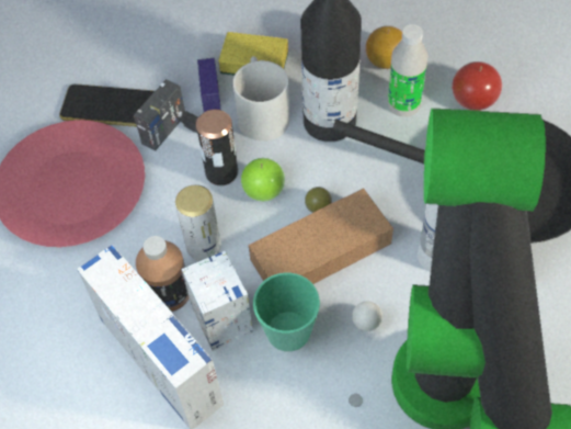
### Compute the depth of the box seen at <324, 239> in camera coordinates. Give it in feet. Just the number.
4.4

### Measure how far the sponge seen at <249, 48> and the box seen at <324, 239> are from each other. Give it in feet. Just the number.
1.3

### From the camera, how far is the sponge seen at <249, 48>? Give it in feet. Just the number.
5.1

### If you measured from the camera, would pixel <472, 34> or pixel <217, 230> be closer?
pixel <217, 230>

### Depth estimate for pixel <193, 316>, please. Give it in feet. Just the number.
4.4

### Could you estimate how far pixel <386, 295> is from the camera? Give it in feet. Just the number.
4.4

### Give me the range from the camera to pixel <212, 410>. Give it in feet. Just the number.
4.1

